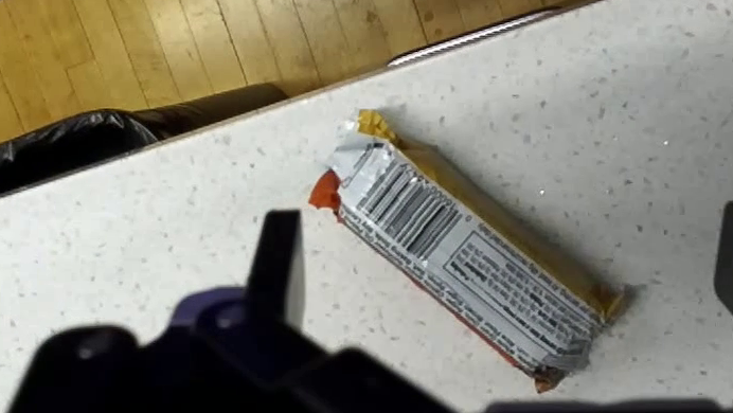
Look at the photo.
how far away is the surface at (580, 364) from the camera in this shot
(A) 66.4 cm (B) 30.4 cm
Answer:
(B)
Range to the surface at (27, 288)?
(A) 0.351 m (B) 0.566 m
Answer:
(A)
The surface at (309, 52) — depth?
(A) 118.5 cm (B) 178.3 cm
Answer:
(A)
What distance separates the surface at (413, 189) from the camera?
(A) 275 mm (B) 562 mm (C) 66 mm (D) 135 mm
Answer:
(A)
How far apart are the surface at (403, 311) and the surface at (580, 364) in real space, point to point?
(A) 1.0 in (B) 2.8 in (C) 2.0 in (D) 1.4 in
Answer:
(B)
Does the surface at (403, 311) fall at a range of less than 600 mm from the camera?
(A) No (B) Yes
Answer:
(B)
